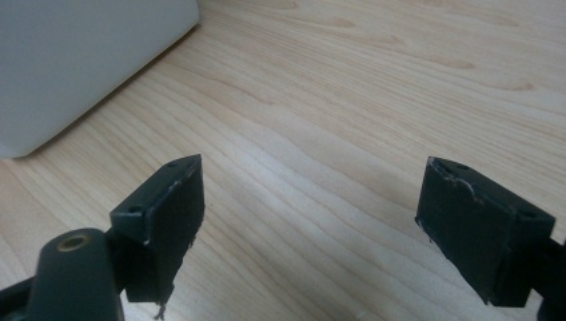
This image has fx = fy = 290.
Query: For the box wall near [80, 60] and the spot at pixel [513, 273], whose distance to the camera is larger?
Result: box wall near [80, 60]
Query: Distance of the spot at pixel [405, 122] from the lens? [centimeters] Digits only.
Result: 16.0
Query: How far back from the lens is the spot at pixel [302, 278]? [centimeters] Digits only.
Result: 12.0
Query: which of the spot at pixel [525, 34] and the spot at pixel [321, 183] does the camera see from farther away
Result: spot at pixel [525, 34]
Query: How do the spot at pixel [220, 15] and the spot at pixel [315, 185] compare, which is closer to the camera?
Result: spot at pixel [315, 185]
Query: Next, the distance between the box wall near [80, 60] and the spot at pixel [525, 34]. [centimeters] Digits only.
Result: 27.7
